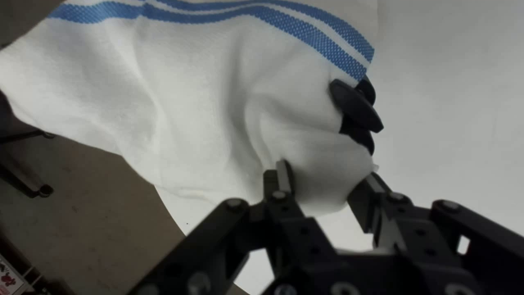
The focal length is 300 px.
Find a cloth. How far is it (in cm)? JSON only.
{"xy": [179, 83], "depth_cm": 15.5}
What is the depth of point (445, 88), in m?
0.377
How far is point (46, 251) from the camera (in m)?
1.994
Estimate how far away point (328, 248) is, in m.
0.090
